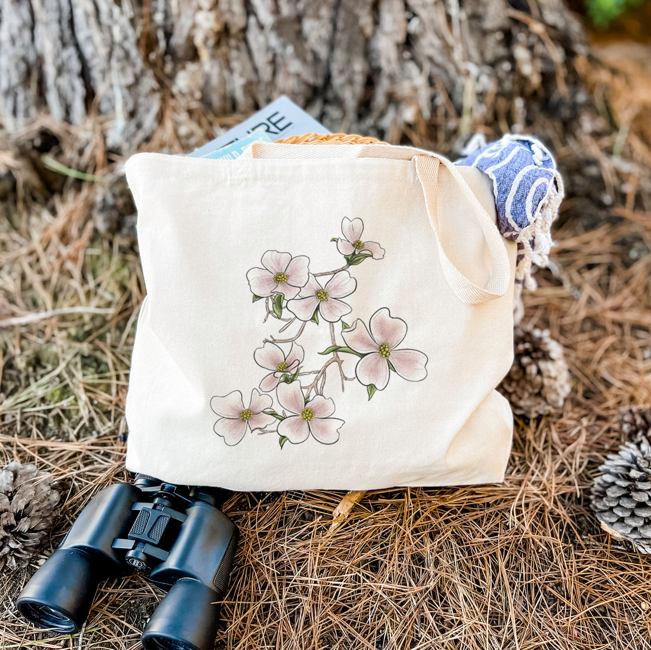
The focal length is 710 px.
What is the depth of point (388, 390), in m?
0.732
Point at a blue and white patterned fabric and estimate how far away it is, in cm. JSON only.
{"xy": [521, 197], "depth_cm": 73.0}
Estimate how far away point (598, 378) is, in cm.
91.7
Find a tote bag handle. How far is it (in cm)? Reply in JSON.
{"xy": [432, 205], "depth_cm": 72.2}
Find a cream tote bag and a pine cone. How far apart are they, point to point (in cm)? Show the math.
Cream tote bag: pixel (319, 321), depth: about 73.2 cm
Pine cone: pixel (536, 373), depth: about 84.1 cm
Offset across the image: about 26.3 cm
Depth offset = 84.1 - 73.2 = 10.9 cm
Straight-line distance = sqrt(offset across the image^2 + depth offset^2) = sqrt(26.3^2 + 10.9^2) = 28.5 cm
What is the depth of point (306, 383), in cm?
73.4
